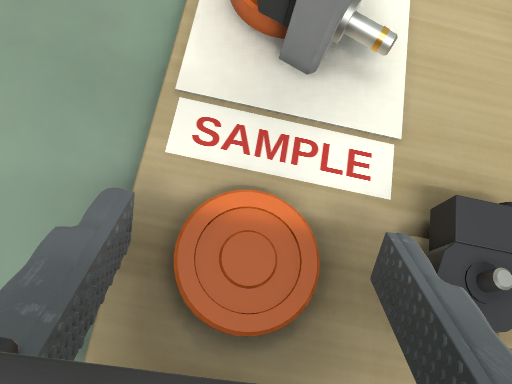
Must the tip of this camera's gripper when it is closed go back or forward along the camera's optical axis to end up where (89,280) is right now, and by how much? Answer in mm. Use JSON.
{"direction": "back", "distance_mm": 51}

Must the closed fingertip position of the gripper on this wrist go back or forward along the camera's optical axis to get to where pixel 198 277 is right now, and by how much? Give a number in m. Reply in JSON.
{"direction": "forward", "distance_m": 0.023}

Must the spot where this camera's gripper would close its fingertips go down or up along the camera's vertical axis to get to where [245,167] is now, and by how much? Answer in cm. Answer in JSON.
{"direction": "up", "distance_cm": 2.7}

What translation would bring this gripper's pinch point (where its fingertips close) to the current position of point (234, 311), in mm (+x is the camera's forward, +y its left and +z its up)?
(21, 9, -31)

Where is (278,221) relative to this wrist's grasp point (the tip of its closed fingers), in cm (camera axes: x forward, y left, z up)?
(3.5, -0.9, 0.3)

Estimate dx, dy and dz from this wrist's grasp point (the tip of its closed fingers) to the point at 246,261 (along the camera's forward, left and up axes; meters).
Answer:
(0.027, 0.005, -0.013)

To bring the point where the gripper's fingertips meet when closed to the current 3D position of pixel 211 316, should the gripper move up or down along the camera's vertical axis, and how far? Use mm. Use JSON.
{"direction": "down", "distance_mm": 32}

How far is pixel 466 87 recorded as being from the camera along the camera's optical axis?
24.2cm

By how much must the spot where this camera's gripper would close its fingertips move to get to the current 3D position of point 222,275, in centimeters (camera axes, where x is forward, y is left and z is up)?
(2.5, 1.4, -1.8)

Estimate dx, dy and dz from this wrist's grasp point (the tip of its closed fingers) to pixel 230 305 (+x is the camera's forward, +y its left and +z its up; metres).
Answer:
(0.021, 0.011, -0.029)

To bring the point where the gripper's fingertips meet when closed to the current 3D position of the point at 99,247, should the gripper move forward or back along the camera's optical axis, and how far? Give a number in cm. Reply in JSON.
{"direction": "back", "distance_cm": 4.1}

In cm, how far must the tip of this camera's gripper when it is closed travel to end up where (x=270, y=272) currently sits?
3.2

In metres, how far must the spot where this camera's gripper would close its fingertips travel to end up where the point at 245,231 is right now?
0.031

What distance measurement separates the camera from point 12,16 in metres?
0.228

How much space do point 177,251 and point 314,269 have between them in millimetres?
56

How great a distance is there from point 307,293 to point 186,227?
0.183 feet

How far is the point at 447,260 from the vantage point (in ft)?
0.558

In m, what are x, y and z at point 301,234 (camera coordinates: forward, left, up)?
(0.185, -0.019, -0.018)

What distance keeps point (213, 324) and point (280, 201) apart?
0.057 meters

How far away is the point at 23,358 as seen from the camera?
60 millimetres
